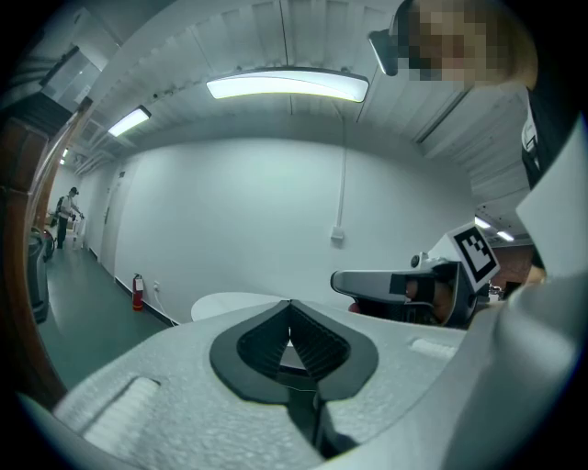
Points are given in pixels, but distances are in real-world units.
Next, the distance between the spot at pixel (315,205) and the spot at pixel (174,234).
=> 146.2cm
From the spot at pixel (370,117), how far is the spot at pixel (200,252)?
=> 222.0cm
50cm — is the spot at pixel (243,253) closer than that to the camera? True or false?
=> False
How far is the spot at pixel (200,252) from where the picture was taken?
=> 115.8cm
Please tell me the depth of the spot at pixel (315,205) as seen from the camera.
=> 112.1cm
